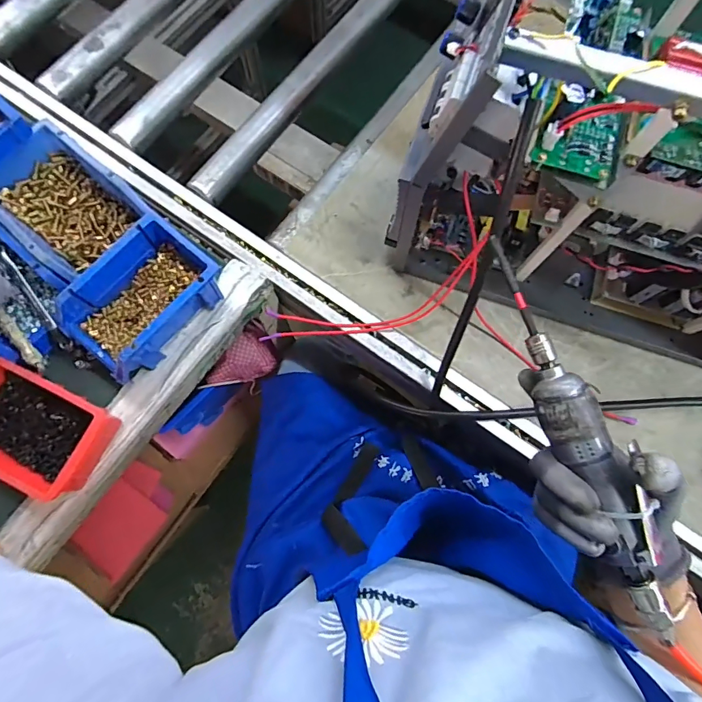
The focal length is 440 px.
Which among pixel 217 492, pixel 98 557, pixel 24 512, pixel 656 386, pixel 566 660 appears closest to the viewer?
pixel 566 660

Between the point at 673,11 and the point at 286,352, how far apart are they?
59.5cm

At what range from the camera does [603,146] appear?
1.114 feet

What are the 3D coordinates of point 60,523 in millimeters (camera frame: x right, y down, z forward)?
(-305, 181, 459)

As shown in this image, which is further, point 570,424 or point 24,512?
point 24,512

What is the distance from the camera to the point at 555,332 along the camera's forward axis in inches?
21.89

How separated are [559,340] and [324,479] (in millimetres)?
357

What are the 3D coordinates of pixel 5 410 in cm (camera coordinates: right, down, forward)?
(-36.9, 6.3, 46.6)

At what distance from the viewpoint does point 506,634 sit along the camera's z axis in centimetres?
23.3

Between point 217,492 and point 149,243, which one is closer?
point 149,243

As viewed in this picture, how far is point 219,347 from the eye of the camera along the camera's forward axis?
527 mm

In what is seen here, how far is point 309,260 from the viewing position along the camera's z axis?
0.578 meters

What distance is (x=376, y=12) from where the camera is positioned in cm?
69.2

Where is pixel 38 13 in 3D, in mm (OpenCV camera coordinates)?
(-514, -556, 718)

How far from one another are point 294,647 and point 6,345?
1.482ft

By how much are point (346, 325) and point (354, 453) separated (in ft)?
0.649

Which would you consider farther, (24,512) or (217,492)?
(217,492)

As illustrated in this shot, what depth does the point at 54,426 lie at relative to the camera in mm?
465

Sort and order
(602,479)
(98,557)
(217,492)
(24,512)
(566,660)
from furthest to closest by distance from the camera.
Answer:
1. (217,492)
2. (98,557)
3. (24,512)
4. (602,479)
5. (566,660)

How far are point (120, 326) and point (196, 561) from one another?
2.942 ft

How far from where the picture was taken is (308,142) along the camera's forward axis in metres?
0.907

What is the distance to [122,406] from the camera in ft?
1.617

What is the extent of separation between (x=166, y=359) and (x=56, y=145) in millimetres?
297
